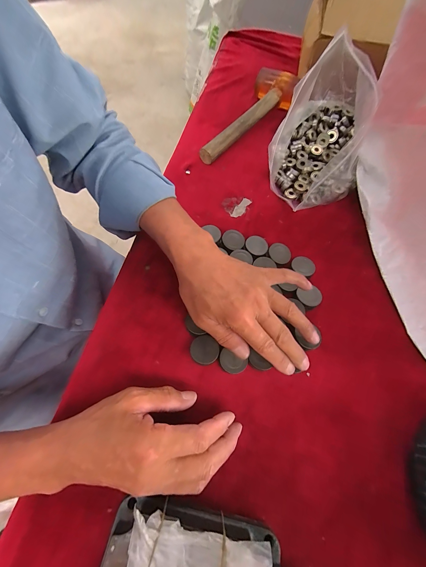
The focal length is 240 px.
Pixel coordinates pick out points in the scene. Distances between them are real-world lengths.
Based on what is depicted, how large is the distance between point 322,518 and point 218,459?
0.123m

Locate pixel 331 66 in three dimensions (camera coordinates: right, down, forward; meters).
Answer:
(0.170, -0.310, 0.340)

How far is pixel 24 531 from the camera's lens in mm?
208

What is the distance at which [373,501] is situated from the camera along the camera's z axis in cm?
23.1

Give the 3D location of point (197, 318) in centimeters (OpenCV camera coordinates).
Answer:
(-1.6, 3.7, 25.1)

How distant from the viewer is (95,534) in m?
0.214

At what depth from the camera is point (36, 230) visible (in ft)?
0.807

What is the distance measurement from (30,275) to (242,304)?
237 millimetres

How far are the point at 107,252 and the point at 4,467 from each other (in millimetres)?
374

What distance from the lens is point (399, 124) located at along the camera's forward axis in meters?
0.402

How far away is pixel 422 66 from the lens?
33.0 centimetres

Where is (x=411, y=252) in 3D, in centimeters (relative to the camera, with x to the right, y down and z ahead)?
(29.4, -4.7, 35.3)

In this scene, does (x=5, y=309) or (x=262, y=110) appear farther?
(x=262, y=110)

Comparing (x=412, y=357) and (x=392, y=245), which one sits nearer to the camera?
(x=412, y=357)

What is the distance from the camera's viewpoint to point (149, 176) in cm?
28.7

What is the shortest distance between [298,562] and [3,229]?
40.3 cm

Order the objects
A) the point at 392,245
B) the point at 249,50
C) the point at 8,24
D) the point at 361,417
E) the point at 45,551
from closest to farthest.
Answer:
the point at 8,24
the point at 45,551
the point at 361,417
the point at 392,245
the point at 249,50

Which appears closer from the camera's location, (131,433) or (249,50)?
(131,433)

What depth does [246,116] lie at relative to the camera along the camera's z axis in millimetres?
437

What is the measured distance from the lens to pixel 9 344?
27.0 centimetres

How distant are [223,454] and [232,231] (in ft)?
0.872

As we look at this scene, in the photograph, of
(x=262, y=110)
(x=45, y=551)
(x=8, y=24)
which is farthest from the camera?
(x=262, y=110)

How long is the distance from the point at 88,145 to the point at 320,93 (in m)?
0.362
